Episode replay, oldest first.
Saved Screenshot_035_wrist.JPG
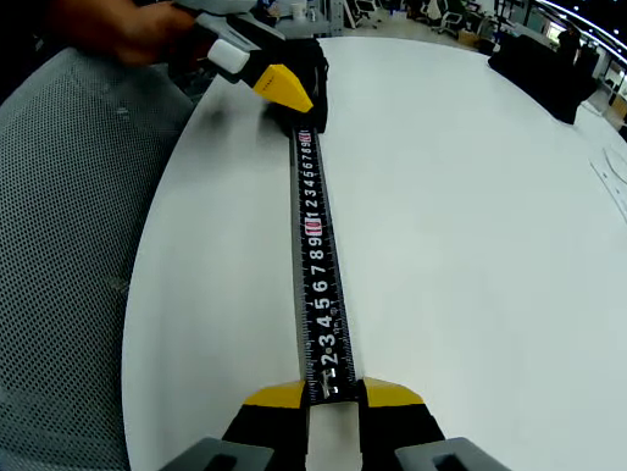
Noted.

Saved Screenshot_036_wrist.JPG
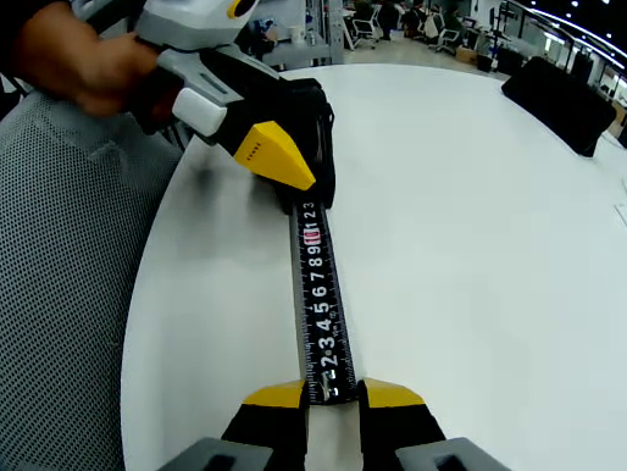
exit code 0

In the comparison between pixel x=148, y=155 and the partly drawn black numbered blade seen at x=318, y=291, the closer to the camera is the partly drawn black numbered blade seen at x=318, y=291.
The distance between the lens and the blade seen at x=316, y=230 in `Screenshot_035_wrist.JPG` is 16 cm.
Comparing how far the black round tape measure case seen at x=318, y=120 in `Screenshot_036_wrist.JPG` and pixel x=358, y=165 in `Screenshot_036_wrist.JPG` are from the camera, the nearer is the black round tape measure case seen at x=318, y=120 in `Screenshot_036_wrist.JPG`.
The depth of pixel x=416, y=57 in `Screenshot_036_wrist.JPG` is 313 cm.
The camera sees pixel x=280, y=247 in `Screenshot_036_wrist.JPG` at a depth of 18 cm.
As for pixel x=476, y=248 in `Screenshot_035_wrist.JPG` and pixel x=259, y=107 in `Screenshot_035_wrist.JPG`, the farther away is pixel x=259, y=107 in `Screenshot_035_wrist.JPG`.
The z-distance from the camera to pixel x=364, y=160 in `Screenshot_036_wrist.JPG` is 23 cm.
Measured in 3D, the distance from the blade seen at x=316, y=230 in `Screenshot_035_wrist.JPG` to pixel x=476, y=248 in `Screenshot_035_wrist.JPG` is 11 cm.
